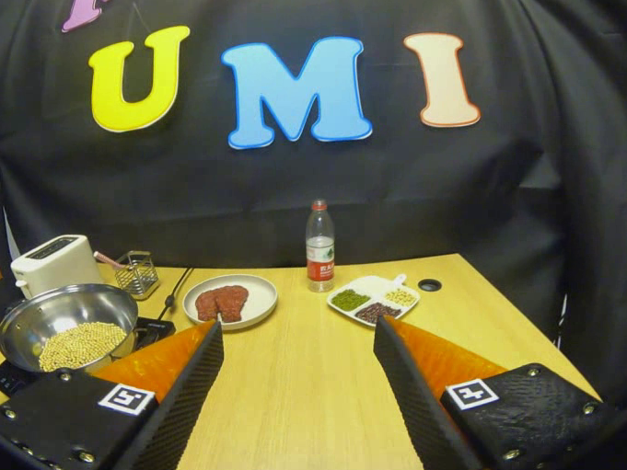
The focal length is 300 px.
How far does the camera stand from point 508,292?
0.715 meters

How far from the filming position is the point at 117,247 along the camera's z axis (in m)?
0.755

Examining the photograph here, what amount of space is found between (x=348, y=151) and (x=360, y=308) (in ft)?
1.332

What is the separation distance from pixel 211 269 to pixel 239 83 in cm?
56.3

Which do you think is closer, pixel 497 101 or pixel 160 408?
pixel 160 408

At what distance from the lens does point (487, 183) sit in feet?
2.217

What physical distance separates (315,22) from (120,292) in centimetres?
80.9

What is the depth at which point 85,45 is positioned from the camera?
51.9 centimetres

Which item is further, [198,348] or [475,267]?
[475,267]

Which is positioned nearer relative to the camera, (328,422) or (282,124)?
(328,422)

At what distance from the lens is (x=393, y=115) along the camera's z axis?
64.0 cm

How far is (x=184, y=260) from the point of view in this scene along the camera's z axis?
30.56 inches

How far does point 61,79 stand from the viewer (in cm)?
55.0

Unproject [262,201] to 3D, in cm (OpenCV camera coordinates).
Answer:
(-12.5, -9.2, 72.3)

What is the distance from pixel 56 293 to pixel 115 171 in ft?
1.459

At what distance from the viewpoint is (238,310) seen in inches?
22.87

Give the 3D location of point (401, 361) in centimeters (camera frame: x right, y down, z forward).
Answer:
(3.8, 6.2, 11.3)
